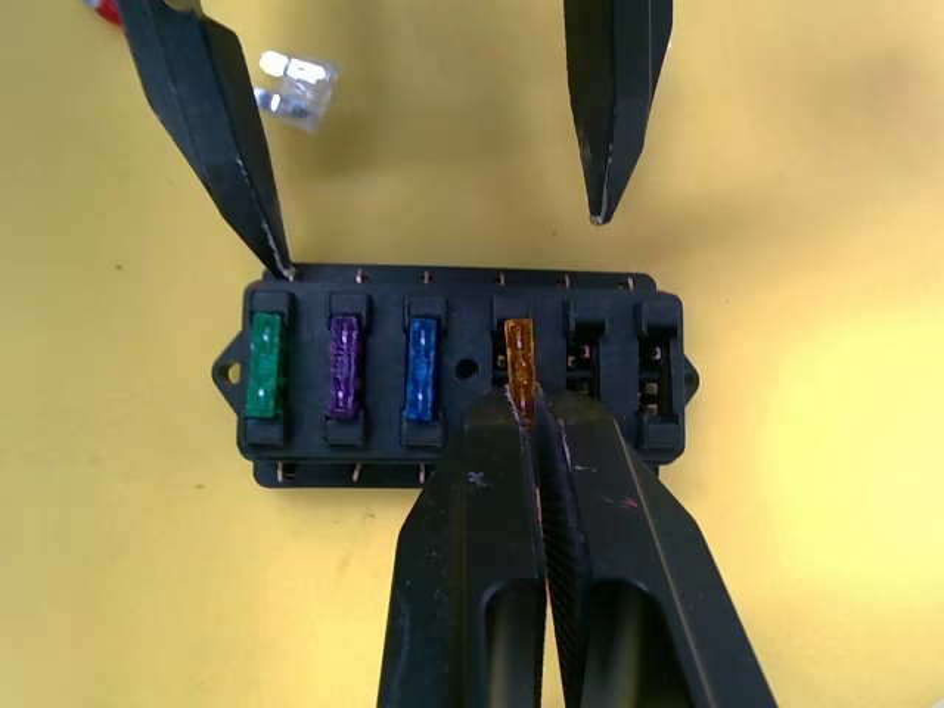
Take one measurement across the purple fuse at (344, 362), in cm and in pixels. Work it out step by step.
Physical size ~ 2.2 cm
Opposite edges: (344, 314), (344, 421)
Size in pixels = 421 - 314 = 107 px
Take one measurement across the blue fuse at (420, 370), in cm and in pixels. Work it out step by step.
Physical size ~ 2.2 cm
Opposite edges: (420, 422), (422, 317)
Size in pixels = sqrt((422 - 420)**2 + (422 - 317)**2) = 105 px
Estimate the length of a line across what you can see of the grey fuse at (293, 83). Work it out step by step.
Physical size ~ 1.5 cm
Opposite edges: (285, 118), (300, 58)
Size in pixels = sqrt((300 - 285)**2 + (118 - 58)**2) = 62 px
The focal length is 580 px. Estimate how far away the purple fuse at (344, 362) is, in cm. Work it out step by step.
Distance = focal length * physical size / size in pixels = 580 * 2.2 / 107 = 11.9 cm
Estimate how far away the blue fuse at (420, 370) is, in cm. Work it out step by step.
Distance = focal length * physical size / size in pixels = 580 * 2.2 / 105 = 12.2 cm
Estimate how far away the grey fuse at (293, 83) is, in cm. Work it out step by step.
Distance = focal length * physical size / size in pixels = 580 * 1.5 / 62 = 14.0 cm
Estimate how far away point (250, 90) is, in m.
0.117
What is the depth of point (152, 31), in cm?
10.0
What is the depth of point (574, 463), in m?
0.071
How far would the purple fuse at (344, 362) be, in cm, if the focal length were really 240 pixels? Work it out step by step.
Distance = focal length * physical size / size in pixels = 240 * 2.2 / 107 = 4.9 cm
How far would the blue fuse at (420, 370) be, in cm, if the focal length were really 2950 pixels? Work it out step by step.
Distance = focal length * physical size / size in pixels = 2950 * 2.2 / 105 = 61.8 cm
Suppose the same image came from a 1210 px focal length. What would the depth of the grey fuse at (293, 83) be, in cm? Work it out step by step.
Distance = focal length * physical size / size in pixels = 1210 * 1.5 / 62 = 29.3 cm
